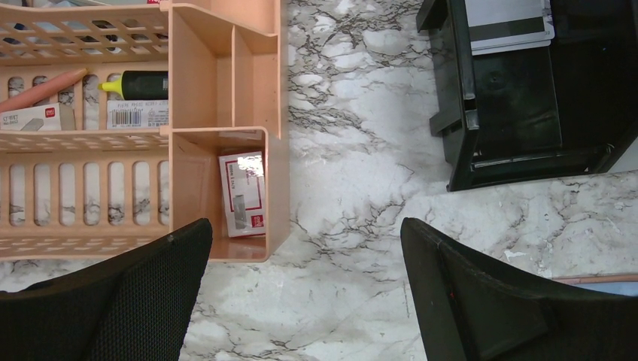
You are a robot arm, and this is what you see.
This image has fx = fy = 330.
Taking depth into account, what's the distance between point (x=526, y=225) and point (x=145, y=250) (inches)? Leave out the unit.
11.5
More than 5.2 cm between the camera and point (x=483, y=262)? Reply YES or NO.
YES
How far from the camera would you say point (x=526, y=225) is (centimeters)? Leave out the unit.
27.9
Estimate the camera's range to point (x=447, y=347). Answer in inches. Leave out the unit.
3.9
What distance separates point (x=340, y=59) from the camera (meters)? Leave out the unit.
0.288
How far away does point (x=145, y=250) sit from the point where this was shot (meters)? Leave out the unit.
0.101
